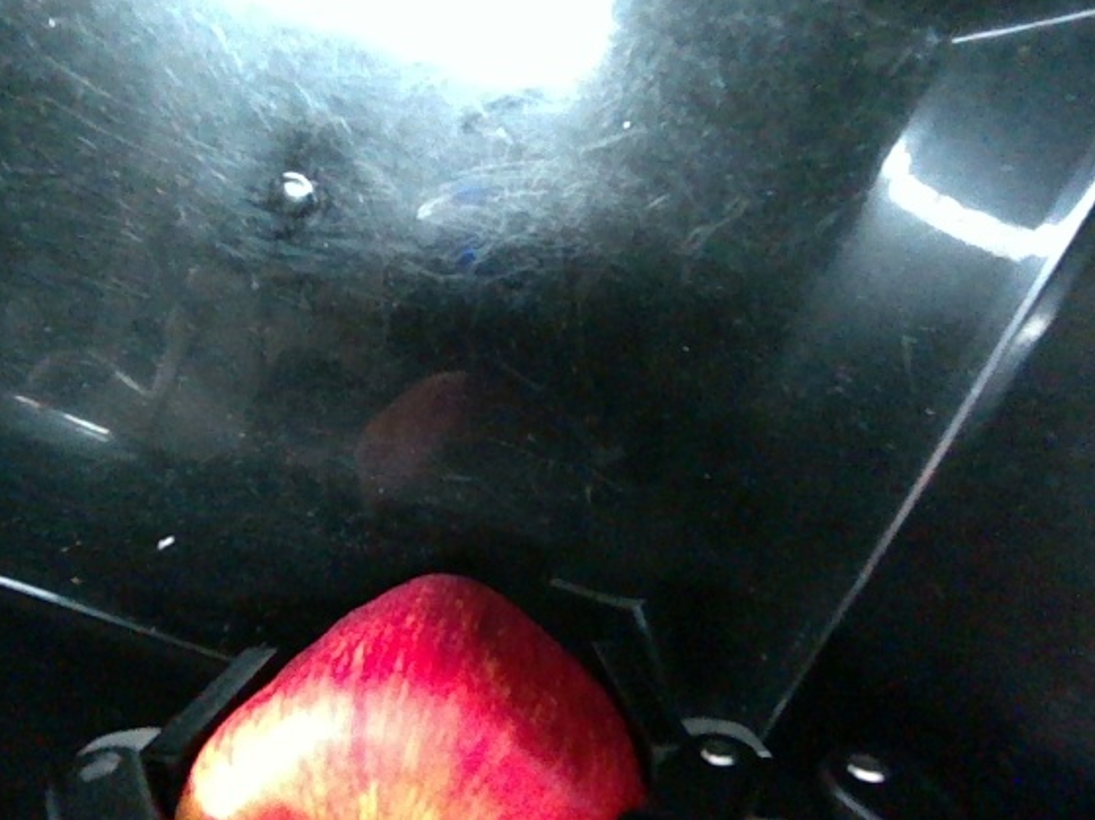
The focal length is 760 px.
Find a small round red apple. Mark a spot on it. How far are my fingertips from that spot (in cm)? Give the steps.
Where the fingertips would meet: at (439, 670), depth ≈ 16.4 cm
Small round red apple: at (424, 717), depth ≈ 9.7 cm
Forward = object depth - fingertip depth = 9.7 - 16.4 = -6.7 cm
Right of the fingertips ≈ 0.2 cm
Down from the fingertips ≈ -1.9 cm
Distance = √(forward² + right² + down²) = √((-6.7)² + 0.2² + (-1.9)²) = 7.0 cm
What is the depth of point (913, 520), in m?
0.168
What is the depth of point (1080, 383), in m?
0.146
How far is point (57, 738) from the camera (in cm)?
15.9
